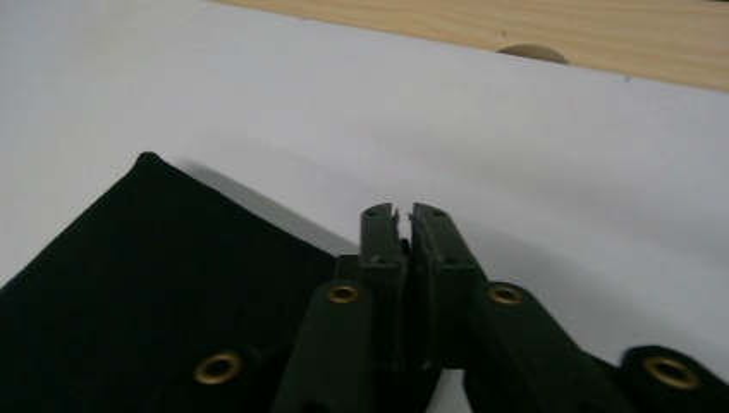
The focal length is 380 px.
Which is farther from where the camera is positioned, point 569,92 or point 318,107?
point 318,107

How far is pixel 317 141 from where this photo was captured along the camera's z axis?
0.197 metres

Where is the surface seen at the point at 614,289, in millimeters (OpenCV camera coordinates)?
(87, 29, 129)

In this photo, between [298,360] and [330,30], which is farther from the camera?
[330,30]

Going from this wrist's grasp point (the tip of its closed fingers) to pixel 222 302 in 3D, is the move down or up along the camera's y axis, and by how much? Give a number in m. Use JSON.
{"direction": "down", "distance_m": 0.030}

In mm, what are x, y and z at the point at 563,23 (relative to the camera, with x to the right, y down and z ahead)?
(125, -115, 233)

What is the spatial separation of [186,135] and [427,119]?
0.469 feet

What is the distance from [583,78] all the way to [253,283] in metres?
0.177

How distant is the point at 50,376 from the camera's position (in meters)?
0.143

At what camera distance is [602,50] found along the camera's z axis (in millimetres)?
215

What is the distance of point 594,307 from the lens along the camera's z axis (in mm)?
128

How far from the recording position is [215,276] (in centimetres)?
15.2

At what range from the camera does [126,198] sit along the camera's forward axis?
180 millimetres

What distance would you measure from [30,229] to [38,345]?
91mm

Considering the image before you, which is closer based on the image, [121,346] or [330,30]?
[121,346]

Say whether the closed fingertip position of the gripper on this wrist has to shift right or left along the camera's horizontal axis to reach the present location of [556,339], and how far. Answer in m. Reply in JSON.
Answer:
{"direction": "right", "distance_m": 0.021}

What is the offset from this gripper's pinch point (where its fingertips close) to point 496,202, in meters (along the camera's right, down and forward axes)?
(0.046, -0.008, 0.044)

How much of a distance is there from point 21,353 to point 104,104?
0.175 metres

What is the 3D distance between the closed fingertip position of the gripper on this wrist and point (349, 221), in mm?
57

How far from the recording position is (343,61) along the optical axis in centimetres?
22.7

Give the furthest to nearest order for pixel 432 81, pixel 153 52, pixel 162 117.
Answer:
pixel 153 52, pixel 162 117, pixel 432 81

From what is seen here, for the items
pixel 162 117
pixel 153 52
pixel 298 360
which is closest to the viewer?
pixel 298 360

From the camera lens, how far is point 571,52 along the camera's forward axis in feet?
0.721

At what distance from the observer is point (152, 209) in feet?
0.582

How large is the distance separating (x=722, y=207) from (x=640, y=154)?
33mm

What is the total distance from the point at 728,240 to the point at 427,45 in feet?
0.536

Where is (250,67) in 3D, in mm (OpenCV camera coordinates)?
(-75, -91, 244)
